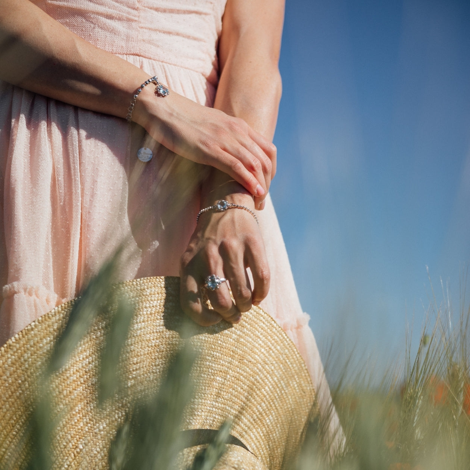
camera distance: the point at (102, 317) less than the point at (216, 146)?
yes
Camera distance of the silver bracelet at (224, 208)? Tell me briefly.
It's 0.657 m away.
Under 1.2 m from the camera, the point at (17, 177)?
yes
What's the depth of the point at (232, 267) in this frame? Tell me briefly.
0.617 m or so.
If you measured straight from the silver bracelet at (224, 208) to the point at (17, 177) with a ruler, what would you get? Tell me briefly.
0.199 m or so.
